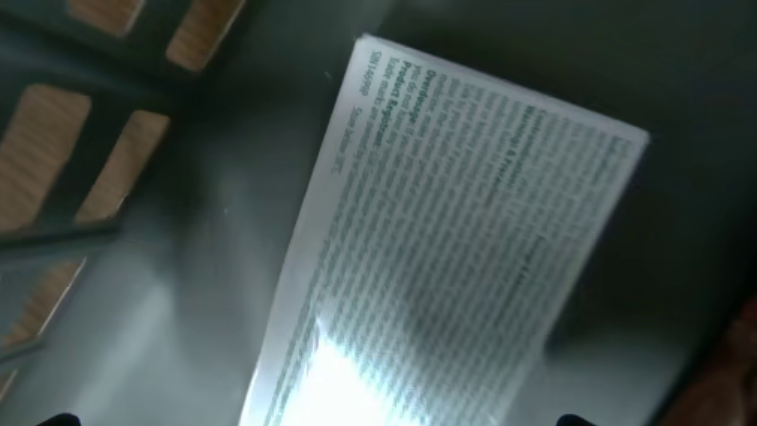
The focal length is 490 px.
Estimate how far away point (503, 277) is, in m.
0.111
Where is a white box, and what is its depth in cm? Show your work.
Position in the image: (458, 269)
Opposite edges: (279, 285), (529, 368)
Apparent span = sqrt((529 - 279)**2 + (368 - 285)**2) = 263 px
Physical span ~ 6.3 cm
Depth = focal length * physical span / apparent span = 490 * 6.3 / 263 = 11.7 cm
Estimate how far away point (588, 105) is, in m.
0.100
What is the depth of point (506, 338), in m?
0.114
